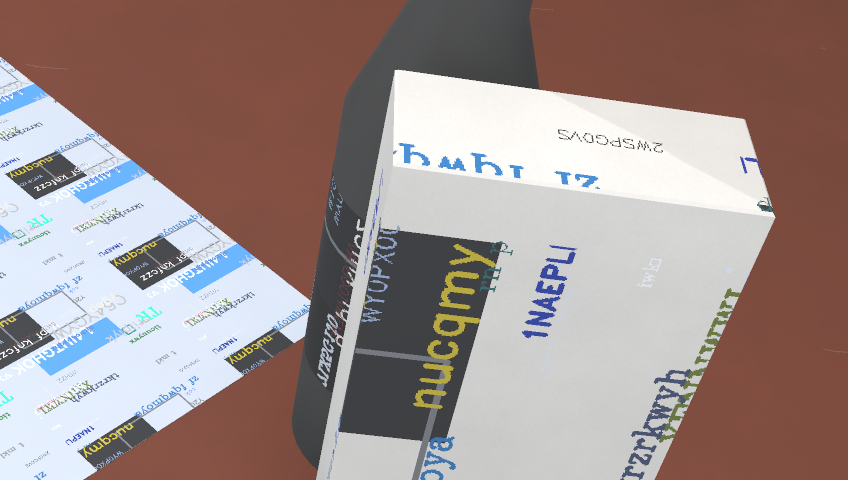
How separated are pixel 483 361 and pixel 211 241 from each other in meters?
0.209

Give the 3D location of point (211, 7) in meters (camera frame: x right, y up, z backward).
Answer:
(-0.105, 0.115, -0.659)

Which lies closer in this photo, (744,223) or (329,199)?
(744,223)

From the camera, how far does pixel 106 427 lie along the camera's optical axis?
0.456 m

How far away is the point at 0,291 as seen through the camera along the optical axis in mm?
494

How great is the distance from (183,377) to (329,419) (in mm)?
83

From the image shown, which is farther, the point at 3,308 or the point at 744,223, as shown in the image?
the point at 3,308

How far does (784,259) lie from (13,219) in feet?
1.078

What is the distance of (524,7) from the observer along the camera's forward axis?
351mm

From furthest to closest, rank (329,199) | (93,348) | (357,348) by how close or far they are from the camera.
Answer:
(93,348), (329,199), (357,348)

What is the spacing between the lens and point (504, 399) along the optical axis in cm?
36.3

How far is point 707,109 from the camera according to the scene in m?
0.669

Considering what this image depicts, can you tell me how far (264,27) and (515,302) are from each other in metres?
0.353

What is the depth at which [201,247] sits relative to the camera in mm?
530

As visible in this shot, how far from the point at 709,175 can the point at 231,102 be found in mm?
323

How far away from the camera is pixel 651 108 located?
13.55 inches

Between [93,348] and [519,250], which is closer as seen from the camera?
[519,250]

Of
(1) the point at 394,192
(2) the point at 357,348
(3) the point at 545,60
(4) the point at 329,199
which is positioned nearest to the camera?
(1) the point at 394,192

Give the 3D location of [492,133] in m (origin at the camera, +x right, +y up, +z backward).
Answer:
(0.017, 0.026, -0.324)

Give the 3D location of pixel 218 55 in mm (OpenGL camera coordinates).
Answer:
(-97, 87, -630)

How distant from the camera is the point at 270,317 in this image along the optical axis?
508mm

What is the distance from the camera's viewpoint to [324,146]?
593mm

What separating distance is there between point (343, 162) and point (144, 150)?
0.210 metres
